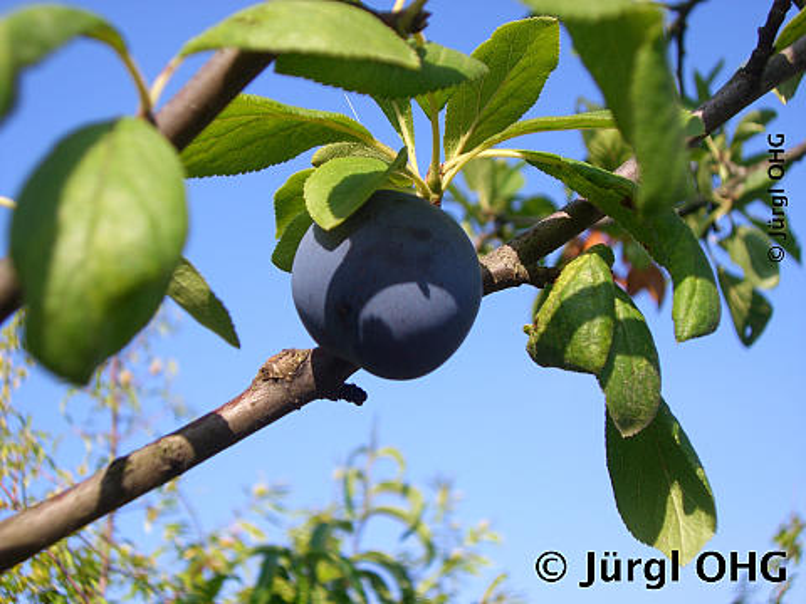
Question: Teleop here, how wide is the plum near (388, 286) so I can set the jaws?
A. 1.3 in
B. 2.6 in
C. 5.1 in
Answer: A

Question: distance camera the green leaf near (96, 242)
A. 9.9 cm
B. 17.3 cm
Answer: B

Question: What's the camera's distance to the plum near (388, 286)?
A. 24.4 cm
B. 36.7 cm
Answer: A

